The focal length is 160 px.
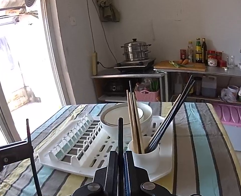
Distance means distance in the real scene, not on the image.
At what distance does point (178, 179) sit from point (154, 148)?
0.093m

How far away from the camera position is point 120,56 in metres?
1.864

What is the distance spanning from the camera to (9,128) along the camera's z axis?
0.935 m

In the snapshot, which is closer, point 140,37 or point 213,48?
point 213,48

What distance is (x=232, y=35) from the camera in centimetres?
117.8

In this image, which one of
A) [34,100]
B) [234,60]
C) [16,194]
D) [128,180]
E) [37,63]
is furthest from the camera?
[34,100]

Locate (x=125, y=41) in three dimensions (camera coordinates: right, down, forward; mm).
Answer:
(58, -679, 1773)

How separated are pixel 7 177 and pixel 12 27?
10.953 feet

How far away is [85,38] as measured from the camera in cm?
144.9

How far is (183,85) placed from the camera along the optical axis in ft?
4.918

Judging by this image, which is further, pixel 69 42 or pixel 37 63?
pixel 37 63

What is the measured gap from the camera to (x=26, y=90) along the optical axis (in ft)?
11.327

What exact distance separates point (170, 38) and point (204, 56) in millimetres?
407

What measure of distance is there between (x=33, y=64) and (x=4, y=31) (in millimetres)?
1021

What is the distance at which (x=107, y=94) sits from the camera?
170.8 cm

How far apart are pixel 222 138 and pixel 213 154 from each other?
80mm

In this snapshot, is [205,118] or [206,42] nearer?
[205,118]

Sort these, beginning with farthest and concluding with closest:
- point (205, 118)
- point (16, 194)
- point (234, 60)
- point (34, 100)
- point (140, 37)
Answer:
point (34, 100), point (140, 37), point (234, 60), point (205, 118), point (16, 194)

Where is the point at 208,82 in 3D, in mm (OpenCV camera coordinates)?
(869, -175, 1358)

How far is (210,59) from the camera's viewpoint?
4.156ft

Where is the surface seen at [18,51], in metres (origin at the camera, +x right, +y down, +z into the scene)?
(-1.989, -0.975, 2.500)

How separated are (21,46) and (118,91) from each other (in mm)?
2426

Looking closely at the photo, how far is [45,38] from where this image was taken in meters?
1.235
